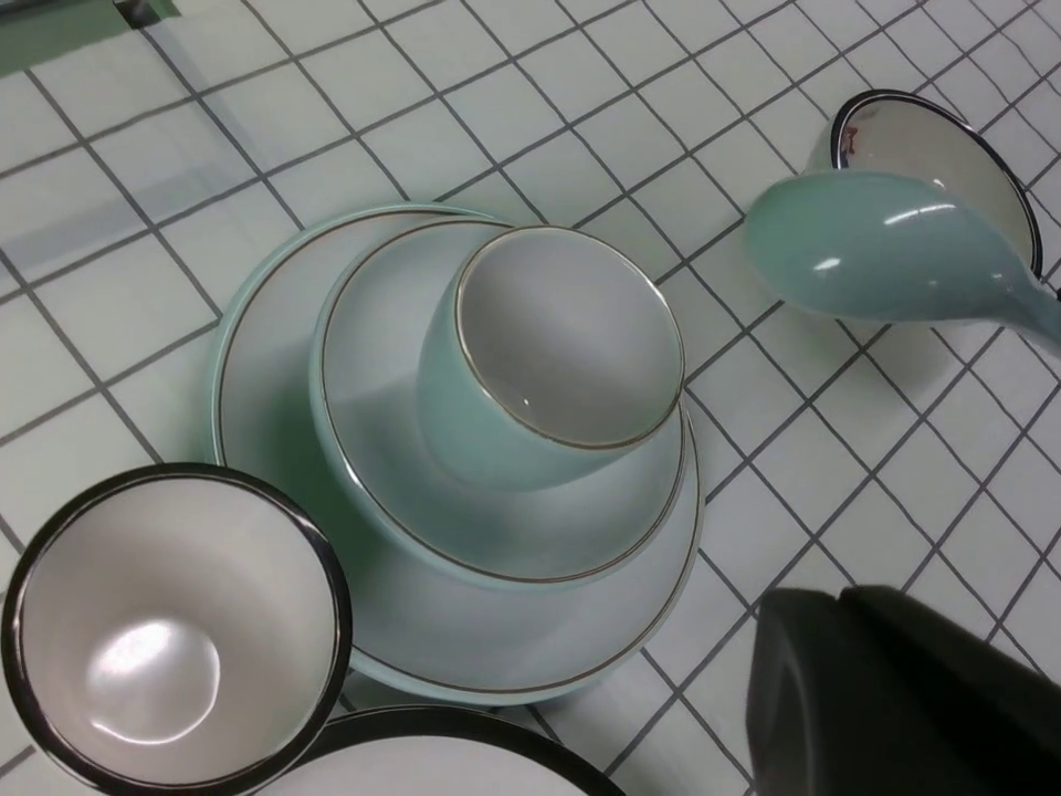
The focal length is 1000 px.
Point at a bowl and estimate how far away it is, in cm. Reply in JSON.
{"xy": [176, 611], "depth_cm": 28.0}
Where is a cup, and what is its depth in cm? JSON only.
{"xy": [549, 385], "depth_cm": 33.4}
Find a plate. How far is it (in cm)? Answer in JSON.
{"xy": [549, 537], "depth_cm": 32.4}
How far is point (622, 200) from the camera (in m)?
0.434
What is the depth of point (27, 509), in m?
0.293
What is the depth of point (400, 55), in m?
0.419
